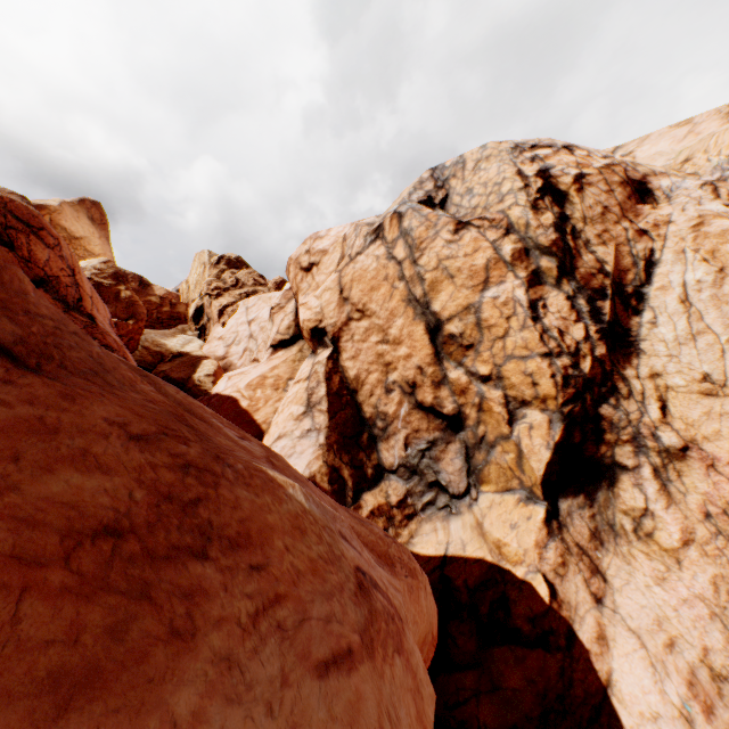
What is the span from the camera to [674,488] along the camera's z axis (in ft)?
43.0

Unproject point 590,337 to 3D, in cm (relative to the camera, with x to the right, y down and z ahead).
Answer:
(924, -109, 1489)

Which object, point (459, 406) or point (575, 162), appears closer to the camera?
point (459, 406)

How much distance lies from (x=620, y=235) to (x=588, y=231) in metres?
1.56

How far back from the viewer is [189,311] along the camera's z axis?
160 feet

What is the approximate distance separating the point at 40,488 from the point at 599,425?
16730 mm

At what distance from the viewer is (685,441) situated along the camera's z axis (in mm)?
13453

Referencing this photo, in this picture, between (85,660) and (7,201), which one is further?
(7,201)

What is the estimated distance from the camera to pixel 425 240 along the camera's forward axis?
57.4 feet

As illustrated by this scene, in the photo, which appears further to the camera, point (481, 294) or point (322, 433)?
point (322, 433)

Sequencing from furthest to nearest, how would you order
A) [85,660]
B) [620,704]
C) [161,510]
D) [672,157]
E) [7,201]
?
[672,157] → [7,201] → [620,704] → [161,510] → [85,660]

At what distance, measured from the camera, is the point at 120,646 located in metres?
1.20

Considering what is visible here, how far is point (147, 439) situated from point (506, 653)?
13488mm

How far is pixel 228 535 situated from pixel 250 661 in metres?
0.58

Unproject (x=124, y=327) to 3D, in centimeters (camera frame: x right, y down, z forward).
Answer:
(-2323, -359, 3531)

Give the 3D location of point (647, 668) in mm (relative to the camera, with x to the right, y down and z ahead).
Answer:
(7838, 8406, 10094)

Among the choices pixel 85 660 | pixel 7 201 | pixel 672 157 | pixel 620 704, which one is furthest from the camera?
pixel 672 157

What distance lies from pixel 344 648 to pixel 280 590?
1.55ft

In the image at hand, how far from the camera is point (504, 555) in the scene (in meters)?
13.4

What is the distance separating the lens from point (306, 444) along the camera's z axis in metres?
17.0

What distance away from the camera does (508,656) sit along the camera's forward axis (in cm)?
1099

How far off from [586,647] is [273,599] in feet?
43.1

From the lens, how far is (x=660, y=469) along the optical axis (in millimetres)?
13375
